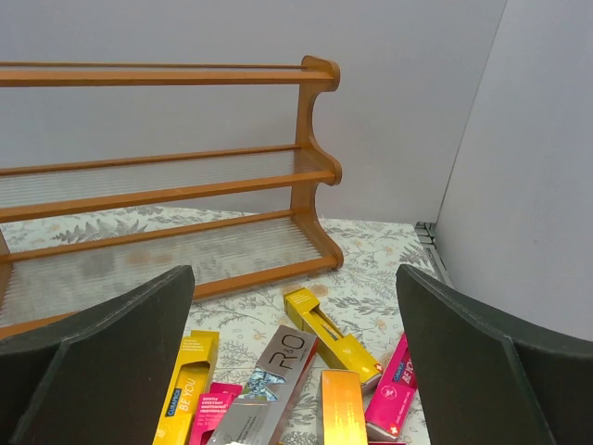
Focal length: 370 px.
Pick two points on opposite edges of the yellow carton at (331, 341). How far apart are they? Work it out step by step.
True size ≈ 16.3 cm
Edges: (287, 294), (374, 386)
Size in pixels = √((374 − 287)² + (386 − 294)²) = 127 px
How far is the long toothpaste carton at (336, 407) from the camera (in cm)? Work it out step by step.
True size ≈ 4.2 cm
Edges: (319, 407), (362, 407)
Size in pixels = 362 − 319 = 43 px
Distance from the camera = focal length × true size ÷ size in pixels = 370 × 4.2 ÷ 43 = 36.1 cm
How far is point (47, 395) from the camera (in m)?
0.06
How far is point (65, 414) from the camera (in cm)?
6.9
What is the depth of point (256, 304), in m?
0.53
